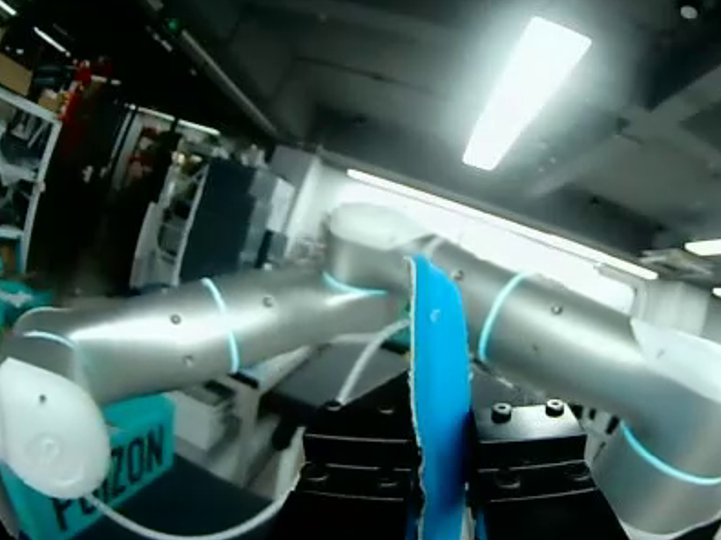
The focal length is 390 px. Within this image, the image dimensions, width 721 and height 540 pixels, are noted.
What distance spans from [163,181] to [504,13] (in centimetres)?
408.6

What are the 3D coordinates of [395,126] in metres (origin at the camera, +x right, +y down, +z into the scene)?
(0.381, -1.726, 4.442)

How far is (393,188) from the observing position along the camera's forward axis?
4995mm

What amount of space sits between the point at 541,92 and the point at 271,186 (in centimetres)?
163.6

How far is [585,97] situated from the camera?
95.14 inches

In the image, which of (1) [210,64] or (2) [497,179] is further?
(2) [497,179]

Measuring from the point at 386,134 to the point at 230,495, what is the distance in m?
4.708

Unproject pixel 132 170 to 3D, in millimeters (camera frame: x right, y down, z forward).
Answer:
(-2839, -1085, 3993)

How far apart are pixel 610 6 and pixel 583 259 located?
371.5 cm

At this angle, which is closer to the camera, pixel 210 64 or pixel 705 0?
pixel 705 0

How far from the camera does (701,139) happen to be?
190.1 centimetres

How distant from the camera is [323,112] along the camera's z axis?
487.9 centimetres

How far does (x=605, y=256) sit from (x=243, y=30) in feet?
17.036

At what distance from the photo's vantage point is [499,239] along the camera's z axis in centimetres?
472.5

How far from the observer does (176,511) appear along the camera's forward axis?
1.828 feet

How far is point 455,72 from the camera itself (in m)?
2.904

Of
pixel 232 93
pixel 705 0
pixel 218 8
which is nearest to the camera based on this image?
pixel 705 0

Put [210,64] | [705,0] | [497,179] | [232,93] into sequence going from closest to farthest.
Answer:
[705,0], [210,64], [232,93], [497,179]

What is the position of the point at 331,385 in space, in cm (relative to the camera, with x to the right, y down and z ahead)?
(-13.7, 49.1, 159.8)

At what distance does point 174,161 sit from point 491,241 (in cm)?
414.4

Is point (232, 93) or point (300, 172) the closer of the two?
point (232, 93)

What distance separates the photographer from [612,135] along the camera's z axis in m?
2.402

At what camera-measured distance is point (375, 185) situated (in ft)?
16.474
